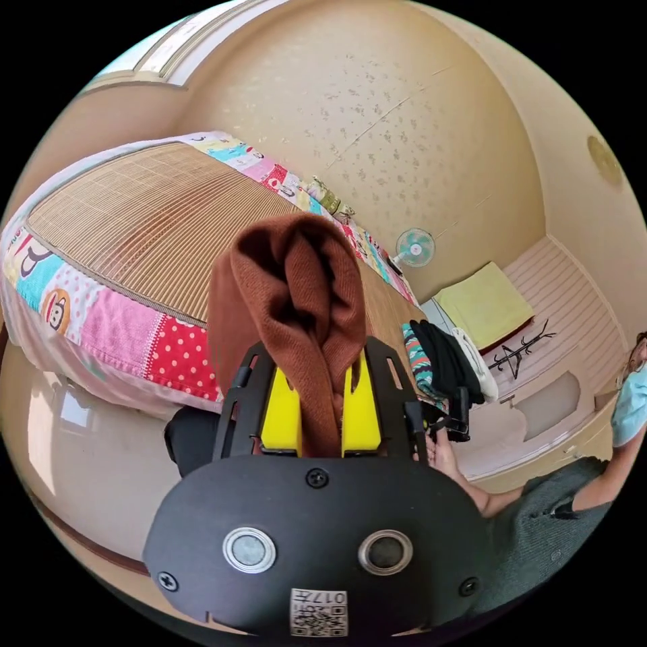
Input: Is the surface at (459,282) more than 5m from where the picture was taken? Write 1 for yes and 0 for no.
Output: 0
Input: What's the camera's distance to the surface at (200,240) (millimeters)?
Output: Looks like 392mm.
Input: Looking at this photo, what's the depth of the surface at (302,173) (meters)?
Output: Maybe 1.416m.
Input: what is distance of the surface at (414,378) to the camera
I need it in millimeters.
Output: 810mm, roughly.
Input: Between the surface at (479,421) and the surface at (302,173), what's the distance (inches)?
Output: ~139.6in
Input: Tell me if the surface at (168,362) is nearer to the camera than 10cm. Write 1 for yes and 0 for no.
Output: 0
